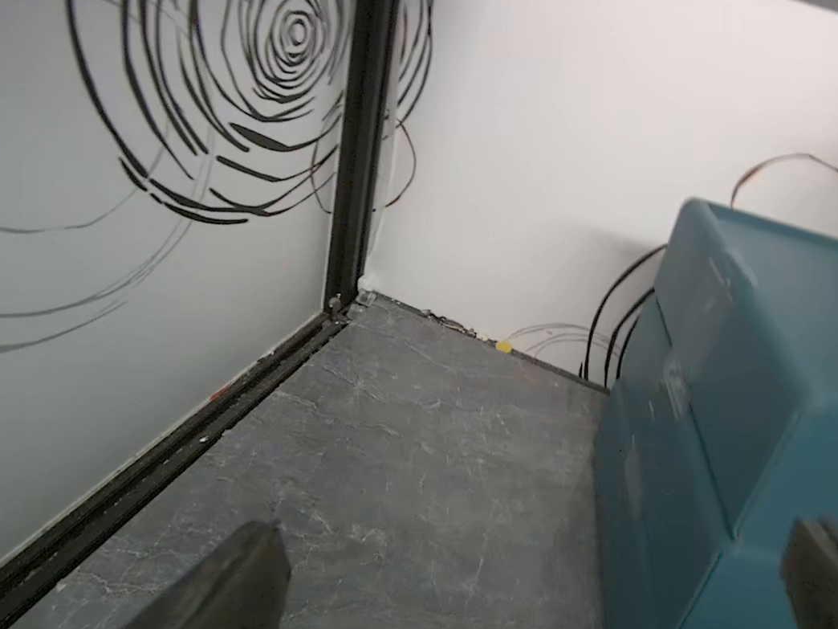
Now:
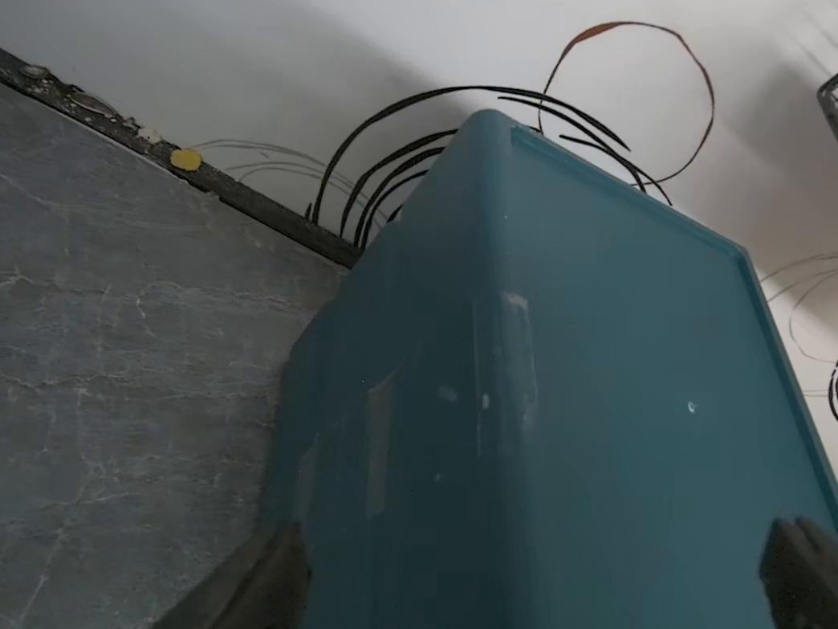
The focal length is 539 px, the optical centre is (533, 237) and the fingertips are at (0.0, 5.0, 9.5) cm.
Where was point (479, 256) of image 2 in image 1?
[706, 243]
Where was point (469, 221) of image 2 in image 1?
[696, 242]
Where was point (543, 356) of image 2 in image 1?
[756, 271]
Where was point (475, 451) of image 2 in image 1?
[732, 308]
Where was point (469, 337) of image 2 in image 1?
[712, 277]
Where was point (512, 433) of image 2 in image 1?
[748, 290]
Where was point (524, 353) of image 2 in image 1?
[743, 264]
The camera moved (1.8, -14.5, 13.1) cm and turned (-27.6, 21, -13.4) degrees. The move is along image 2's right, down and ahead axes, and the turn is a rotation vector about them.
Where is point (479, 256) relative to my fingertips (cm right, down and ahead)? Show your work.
Match in image 1: (706, 243)
Lens distortion: small
Corrected for the turn = (706, 243) rotated by (27.6, -21, 13.4) degrees = (534, -10)
Parallax in y = -10 − 256 = -266 px
Pixels from centre = -10 − 237 = -247 px
Depth = (focal length × move down − pixels from centre × move ahead) / parallax = (539 × (-14.5) − (-247) × 13.1) / (-266) = (-7815.5 − (-3235.7)) / (-266) = -4579.8 / (-266) = 17.2 cm
Right of the camera = (x − centre x) × depth / focal length = (479 − 533) × 17.2 / 539 = -1.7 cm
Down from the camera = (y − centre y) × depth / focal length = (256 − 237) × 17.2 / 539 = 0.6 cm
From the fingertips = (right, down, depth) − fingertips = (-1.7, 0.6, 17.2) − (0.0, 5.0, 9.5) = (-1.7, -4.4, 7.7) cm
Between the fingers? no
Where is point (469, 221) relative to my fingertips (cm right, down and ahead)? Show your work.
Match in image 1: (696, 242)
Lens distortion: small
Corrected for the turn = (696, 242) rotated by (27.6, -21, 13.4) degrees = (524, -15)
Parallax in y = -15 − 221 = -236 px
Pixels from centre = -15 − 237 = -252 px
Depth = (focal length × move down − pixels from centre × move ahead) / parallax = (539 × (-14.5) − (-252) × 13.1) / (-236) = (-7815.5 − (-3301.2)) / (-236) = -4514.3 / (-236) = 19.1 cm
Right of the camera = (x − centre x) × depth / focal length = (469 − 533) × 19.1 / 539 = -2.3 cm
Down from the camera = (y − centre y) × depth / focal length = (221 − 237) × 19.1 / 539 = -0.6 cm
From the fingertips = (right, down, depth) − fingertips = (-2.3, -0.6, 19.1) − (0.0, 5.0, 9.5) = (-2.3, -5.6, 9.6) cm
Between the fingers? no
